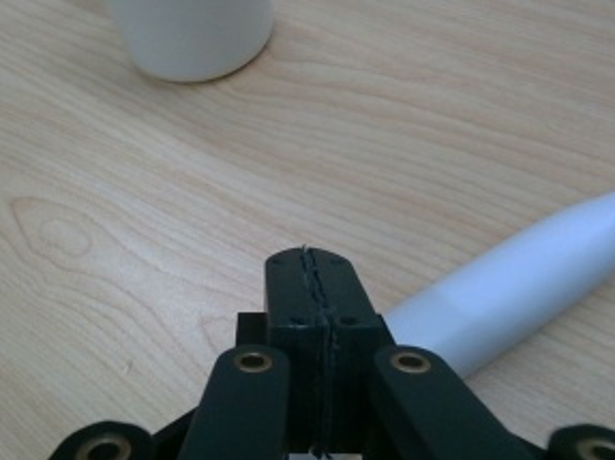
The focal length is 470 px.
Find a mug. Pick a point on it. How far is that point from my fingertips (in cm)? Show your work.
Where the fingertips would meet: pixel (301, 292), depth: about 11.2 cm
Mug: pixel (193, 37), depth: about 18.6 cm
Ahead = object depth - fingertip depth = 18.6 - 11.2 = 7.4 cm
Right of the fingertips: about -3.7 cm
Down from the fingertips: about -9.7 cm
Straight-line distance = sqrt(ahead^2 + right^2 + down^2) = sqrt(7.4^2 + (-3.7)^2 + (-9.7)^2) = 12.7 cm
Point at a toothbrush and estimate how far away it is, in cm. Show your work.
Pixel: (551, 266)
Opposite edges: (544, 218), (588, 291)
Span in pixels = sqrt((588 - 544)^2 + (291 - 218)^2) = 85 px
Actual span: about 2.4 cm
Depth = focal length * actual span / span in pixels = 470 * 2.4 / 85 = 13.3 cm
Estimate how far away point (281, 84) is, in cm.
20.0
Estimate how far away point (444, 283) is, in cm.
12.7
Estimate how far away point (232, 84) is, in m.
0.204
